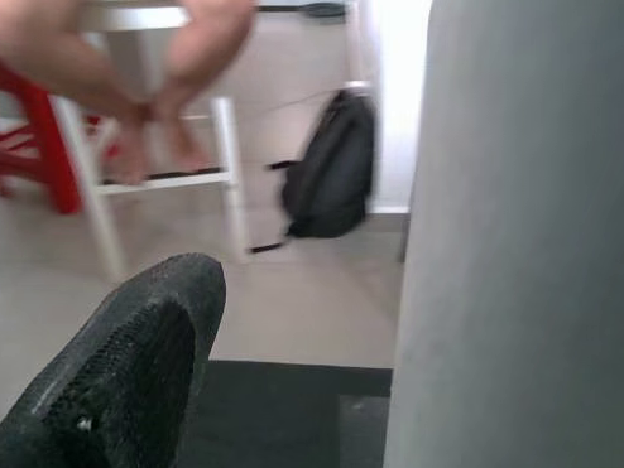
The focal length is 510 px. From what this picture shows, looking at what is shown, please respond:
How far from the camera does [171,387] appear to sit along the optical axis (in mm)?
74

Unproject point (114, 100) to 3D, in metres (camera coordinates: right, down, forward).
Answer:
(-0.392, -0.264, 1.008)

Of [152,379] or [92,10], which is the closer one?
[152,379]

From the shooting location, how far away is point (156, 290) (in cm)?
8.1

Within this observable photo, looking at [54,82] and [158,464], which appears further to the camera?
[54,82]

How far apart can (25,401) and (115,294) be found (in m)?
0.022

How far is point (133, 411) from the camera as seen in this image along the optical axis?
0.066 meters

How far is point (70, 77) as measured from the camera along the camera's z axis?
3.003 ft

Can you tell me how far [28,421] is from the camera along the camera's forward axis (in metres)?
0.064

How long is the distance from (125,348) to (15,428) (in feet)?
0.048

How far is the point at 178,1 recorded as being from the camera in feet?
2.973

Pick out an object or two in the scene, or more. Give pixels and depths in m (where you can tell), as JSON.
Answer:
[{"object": "black backpack", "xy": [334, 181]}, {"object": "person", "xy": [113, 23], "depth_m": 0.914}]

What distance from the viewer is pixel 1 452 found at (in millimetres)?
63

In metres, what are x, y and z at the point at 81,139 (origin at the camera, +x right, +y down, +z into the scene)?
(-0.468, -0.192, 1.040)

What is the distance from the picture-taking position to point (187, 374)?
7.8 cm

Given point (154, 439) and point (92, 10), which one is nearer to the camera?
point (154, 439)
